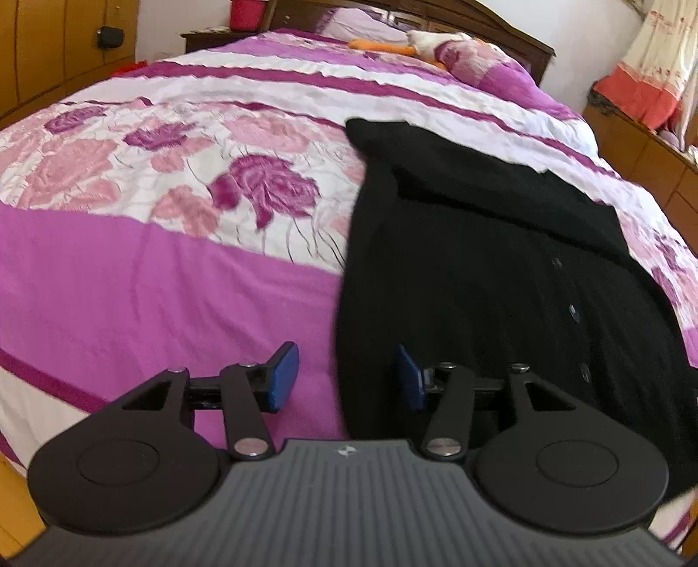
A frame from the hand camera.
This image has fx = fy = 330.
Input: Is the surface at [75, 228] nearer the camera than the surface at [151, 192], or is it the reverse?
A. the surface at [75, 228]
B. the surface at [151, 192]
Output: A
Input: Compute the depth of the surface at [396, 498] in camera coordinates.
A. 4.6 centimeters
B. 6.5 centimeters
Output: A
Input: what depth is the surface at [624, 292] at
A. 51.5 centimeters
B. 14.0 centimeters
C. 26.8 centimeters
Output: C
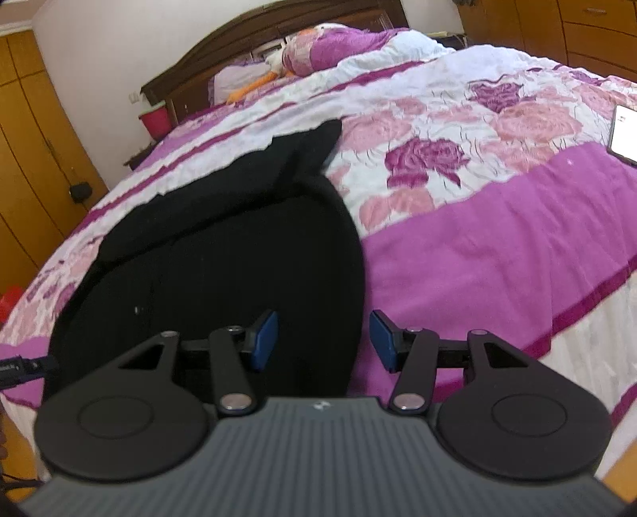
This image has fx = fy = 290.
Input: Is the surface at [126, 285] nearer the camera than the surface at [200, 130], or is it the reverse?
A. the surface at [200, 130]
B. the surface at [126, 285]
Output: B
Input: Compute the depth of the surface at [453, 198] in camera coordinates.
A. 45.0 centimeters
B. 182.6 centimeters
C. 22.3 centimeters
D. 90.6 centimeters
Output: C
Input: what depth is the surface at [552, 115] at
A. 46.6 centimeters
B. 153.3 centimeters
C. 84.5 centimeters
D. 25.7 centimeters
Output: D
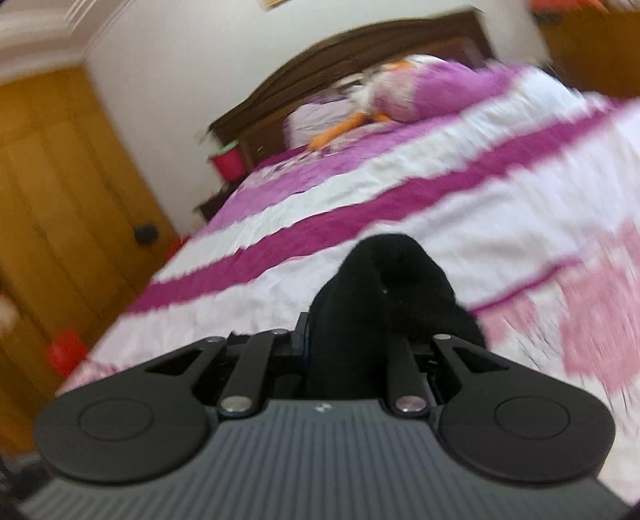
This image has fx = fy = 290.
Input: Is the surface at [430, 9] nearer the camera than the surface at [497, 158], or is it the reverse?
A. the surface at [430, 9]
B. the surface at [497, 158]
Output: B
Input: Compute the depth of the surface at [247, 77] in camera coordinates.
A. 189.0 centimeters
B. 95.2 centimeters
C. 47.9 centimeters
D. 375.3 centimeters
Output: A
Input: what depth is the surface at [249, 141] at
A. 102.9 centimeters
B. 202.3 centimeters
C. 26.6 centimeters
D. 52.4 centimeters
Output: B
